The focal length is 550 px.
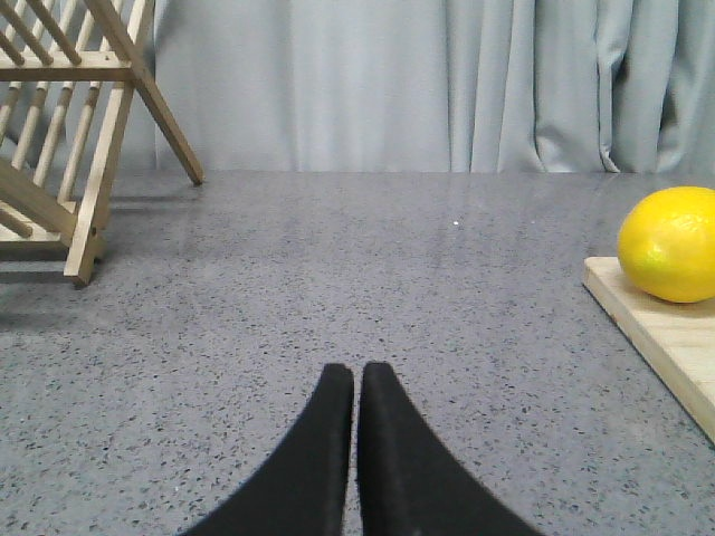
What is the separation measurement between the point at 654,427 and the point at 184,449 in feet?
0.680

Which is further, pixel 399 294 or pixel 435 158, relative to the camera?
pixel 435 158

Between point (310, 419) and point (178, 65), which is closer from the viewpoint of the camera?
point (310, 419)

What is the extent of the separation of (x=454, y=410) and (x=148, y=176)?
535 millimetres

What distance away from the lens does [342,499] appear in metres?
0.083

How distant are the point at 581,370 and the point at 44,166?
0.412 metres

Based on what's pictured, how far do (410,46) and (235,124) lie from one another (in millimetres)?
234

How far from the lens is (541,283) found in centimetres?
39.1

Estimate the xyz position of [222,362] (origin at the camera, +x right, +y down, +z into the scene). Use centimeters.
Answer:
(-7.3, 6.3, 29.9)

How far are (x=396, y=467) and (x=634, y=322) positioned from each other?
27.9cm

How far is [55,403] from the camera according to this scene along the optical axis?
268 mm

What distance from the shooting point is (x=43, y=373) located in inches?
11.47

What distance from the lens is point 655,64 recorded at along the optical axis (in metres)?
0.629

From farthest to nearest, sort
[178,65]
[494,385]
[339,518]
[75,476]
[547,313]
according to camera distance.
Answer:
[178,65] → [547,313] → [494,385] → [75,476] → [339,518]

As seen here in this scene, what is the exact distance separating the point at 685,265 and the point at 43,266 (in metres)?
0.431

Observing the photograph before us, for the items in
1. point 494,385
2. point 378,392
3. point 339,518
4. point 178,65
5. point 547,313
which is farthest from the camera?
point 178,65

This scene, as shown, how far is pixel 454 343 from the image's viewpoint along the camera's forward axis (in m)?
0.316

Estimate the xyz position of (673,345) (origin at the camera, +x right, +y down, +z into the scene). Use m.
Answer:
(0.158, 0.050, 0.279)

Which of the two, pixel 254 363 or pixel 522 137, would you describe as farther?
pixel 522 137

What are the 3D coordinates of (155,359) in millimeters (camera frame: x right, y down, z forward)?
(-111, 62, 303)

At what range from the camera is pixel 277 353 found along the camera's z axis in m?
0.307

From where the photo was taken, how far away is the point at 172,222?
51.7 centimetres

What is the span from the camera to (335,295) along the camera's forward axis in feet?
1.229
